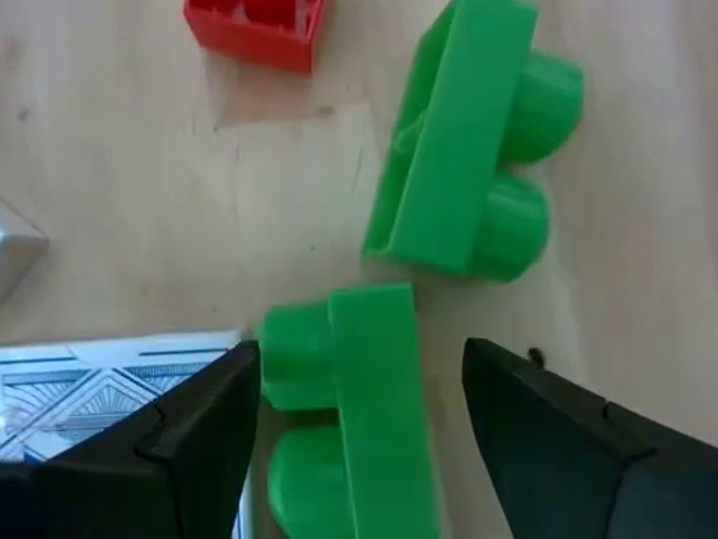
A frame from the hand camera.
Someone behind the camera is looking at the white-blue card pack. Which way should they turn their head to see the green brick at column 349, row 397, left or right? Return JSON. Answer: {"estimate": "right"}
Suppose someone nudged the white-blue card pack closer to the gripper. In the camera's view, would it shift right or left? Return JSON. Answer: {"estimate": "right"}
